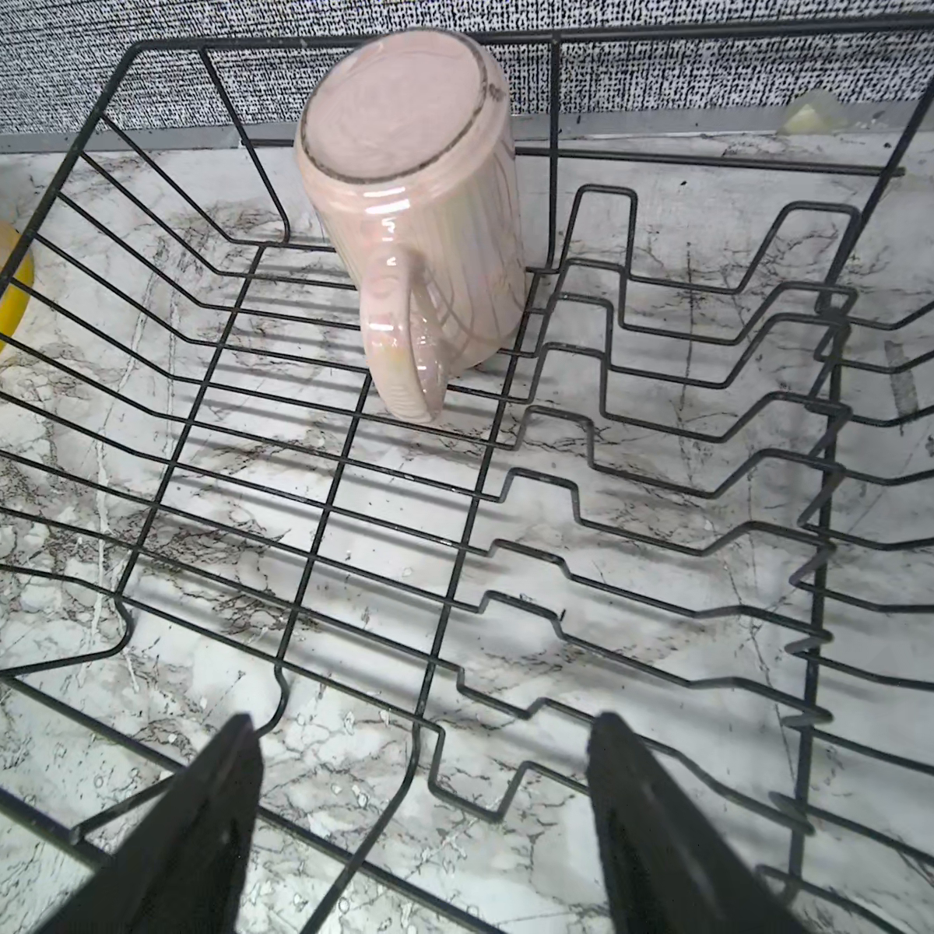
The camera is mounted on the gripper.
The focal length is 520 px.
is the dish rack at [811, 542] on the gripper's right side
yep
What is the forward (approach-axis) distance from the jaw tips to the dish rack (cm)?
13.7
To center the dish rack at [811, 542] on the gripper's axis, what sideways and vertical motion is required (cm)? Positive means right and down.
[17.9, 5.4]
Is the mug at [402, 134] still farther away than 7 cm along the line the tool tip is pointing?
yep
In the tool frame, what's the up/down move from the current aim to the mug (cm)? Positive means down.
-10.0
